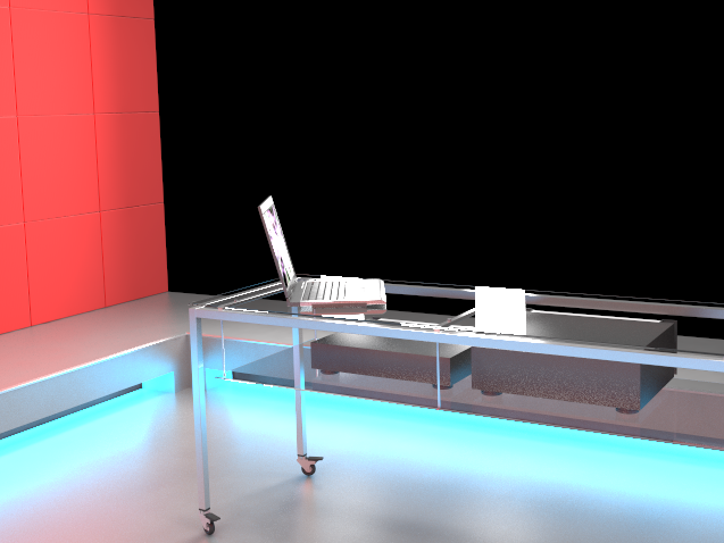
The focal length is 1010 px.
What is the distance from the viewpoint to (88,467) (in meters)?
3.56

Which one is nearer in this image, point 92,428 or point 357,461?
point 357,461

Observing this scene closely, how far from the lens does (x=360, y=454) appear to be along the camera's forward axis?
3.64m

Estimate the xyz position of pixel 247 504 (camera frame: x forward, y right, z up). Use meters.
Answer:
(3.20, -0.36, -0.74)

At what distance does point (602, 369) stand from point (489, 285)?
2.17m

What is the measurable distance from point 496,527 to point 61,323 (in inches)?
104

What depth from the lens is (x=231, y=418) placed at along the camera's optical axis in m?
4.10

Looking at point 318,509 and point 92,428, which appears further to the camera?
point 92,428

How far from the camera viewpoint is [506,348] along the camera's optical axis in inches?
94.9

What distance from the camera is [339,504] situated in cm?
319

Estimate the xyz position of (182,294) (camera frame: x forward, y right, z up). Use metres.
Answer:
(5.50, -0.99, -0.13)

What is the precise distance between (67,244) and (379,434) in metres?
2.00

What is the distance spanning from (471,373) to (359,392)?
0.32 m

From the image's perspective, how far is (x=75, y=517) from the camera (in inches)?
123

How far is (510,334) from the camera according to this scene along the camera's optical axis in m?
2.40

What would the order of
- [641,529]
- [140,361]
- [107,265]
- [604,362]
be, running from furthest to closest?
[107,265] → [140,361] → [641,529] → [604,362]

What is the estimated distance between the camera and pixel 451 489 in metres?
3.31

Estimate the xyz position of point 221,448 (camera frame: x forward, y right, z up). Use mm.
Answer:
(3740, -522, -653)

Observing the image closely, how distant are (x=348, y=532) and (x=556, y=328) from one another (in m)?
0.97

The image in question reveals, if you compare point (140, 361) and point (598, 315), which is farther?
point (140, 361)

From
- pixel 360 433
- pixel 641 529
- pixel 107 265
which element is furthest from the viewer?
pixel 107 265

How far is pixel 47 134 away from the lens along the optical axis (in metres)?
4.76

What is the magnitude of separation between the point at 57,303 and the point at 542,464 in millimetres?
2568
